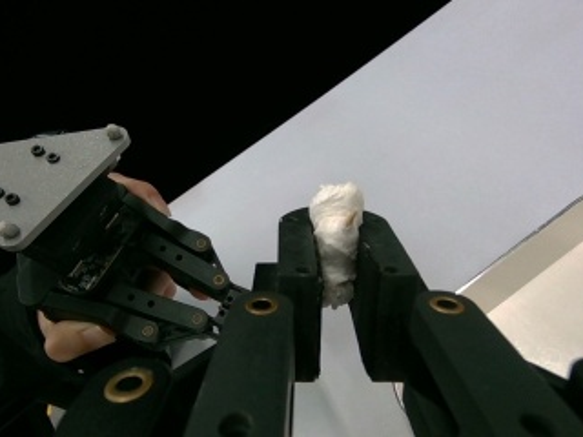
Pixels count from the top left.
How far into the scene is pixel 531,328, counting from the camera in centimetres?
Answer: 17.1 centimeters
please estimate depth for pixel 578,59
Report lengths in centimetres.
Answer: 27.5 centimeters
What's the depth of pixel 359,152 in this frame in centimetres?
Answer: 34.6 centimeters
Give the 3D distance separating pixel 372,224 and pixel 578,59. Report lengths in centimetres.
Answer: 27.6 centimeters
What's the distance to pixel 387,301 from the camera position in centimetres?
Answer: 7.8 centimeters
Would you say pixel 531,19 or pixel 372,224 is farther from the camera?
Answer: pixel 531,19
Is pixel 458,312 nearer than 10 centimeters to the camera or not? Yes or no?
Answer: yes
